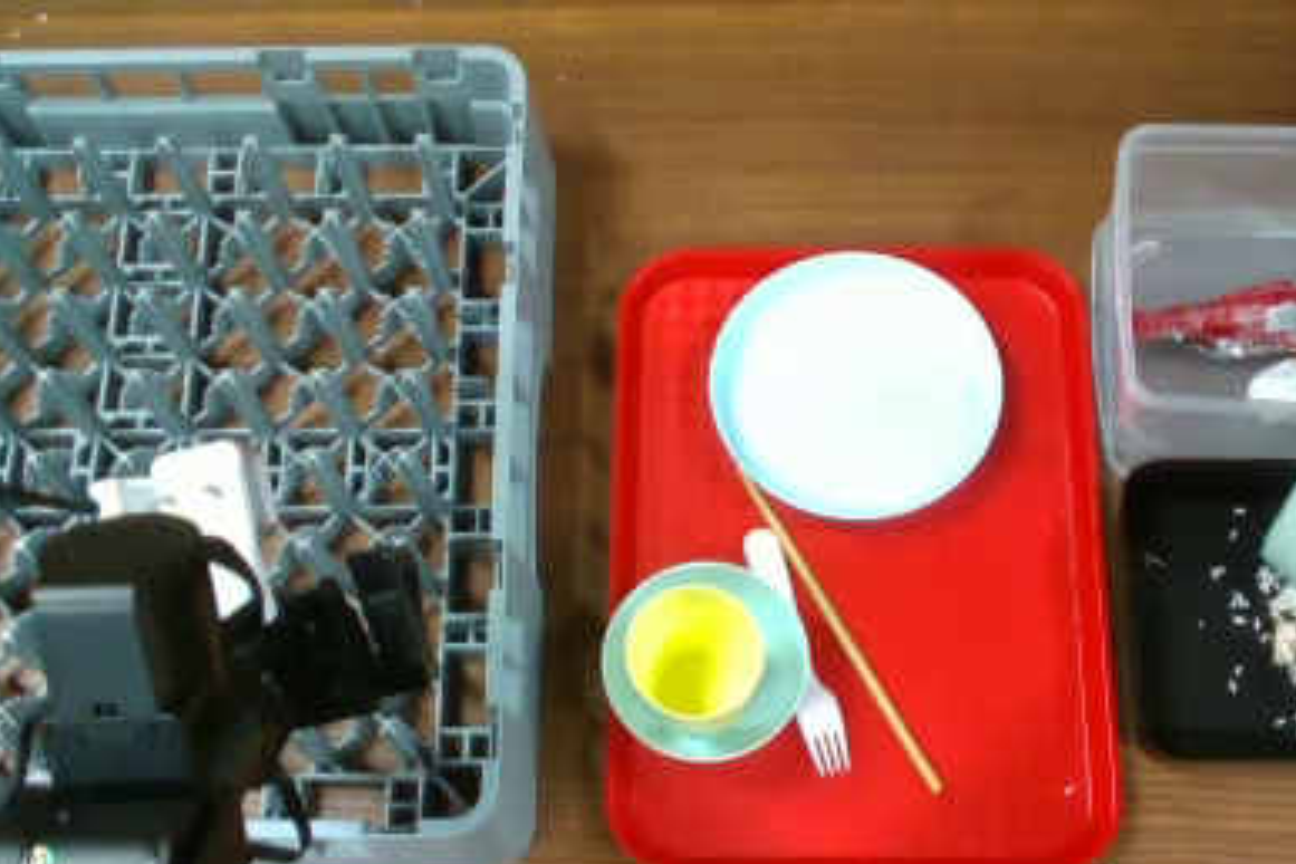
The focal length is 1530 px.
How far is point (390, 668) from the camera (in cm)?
68.8
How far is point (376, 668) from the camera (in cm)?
68.5
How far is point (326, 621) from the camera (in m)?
0.658
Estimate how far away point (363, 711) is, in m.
0.675
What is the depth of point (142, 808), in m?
0.518
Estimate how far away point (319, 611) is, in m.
0.656
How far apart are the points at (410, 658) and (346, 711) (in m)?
0.036
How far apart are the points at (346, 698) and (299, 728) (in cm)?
2.8
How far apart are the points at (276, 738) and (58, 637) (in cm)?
12.0
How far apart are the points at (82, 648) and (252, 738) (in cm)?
9.3
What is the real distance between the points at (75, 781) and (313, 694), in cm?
13.5
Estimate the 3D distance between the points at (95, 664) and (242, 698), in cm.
8.6
